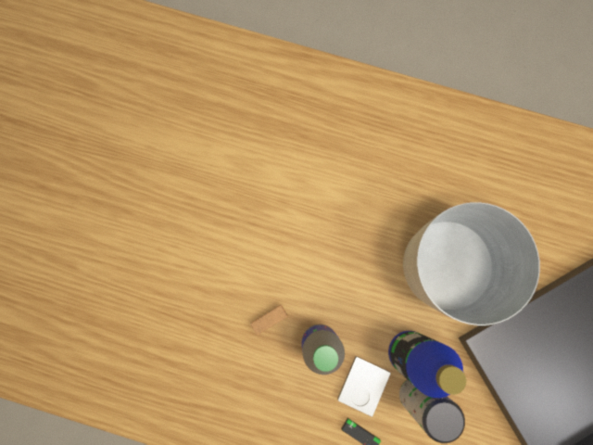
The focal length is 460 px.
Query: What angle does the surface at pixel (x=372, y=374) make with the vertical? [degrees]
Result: 90
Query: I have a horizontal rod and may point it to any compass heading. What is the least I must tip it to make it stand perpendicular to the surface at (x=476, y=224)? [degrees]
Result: 6
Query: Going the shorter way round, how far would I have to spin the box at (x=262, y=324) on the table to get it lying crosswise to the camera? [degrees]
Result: 31
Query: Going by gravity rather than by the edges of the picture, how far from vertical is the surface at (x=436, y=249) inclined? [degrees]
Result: 90
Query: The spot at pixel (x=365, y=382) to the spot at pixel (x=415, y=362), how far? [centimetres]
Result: 14.4
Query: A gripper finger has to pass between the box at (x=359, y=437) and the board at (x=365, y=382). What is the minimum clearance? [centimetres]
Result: 1.8
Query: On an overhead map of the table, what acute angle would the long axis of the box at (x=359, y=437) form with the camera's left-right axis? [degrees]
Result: 33
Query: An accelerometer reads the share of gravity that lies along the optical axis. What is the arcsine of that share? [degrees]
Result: 83
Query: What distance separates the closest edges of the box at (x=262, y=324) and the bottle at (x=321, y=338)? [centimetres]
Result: 3.6
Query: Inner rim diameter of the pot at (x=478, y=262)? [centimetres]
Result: 15.6
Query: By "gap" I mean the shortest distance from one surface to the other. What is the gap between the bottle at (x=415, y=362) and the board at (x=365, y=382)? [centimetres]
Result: 1.0
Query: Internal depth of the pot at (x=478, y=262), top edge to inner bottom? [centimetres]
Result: 12.0
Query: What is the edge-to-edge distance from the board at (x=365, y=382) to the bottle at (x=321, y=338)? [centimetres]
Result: 3.0
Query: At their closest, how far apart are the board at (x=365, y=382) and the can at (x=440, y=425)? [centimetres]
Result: 2.4
